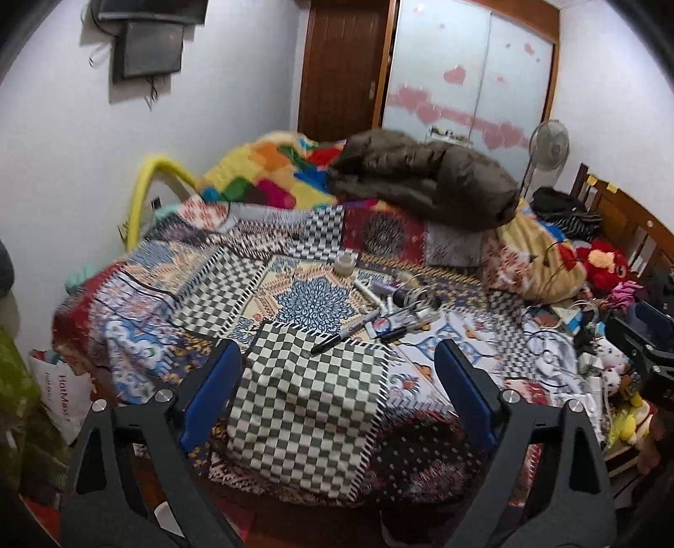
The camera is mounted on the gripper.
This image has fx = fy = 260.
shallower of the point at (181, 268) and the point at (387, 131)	the point at (181, 268)
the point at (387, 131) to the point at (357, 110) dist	1.987 m
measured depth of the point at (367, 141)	0.738 m
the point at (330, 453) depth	0.292 m
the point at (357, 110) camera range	2.392 m
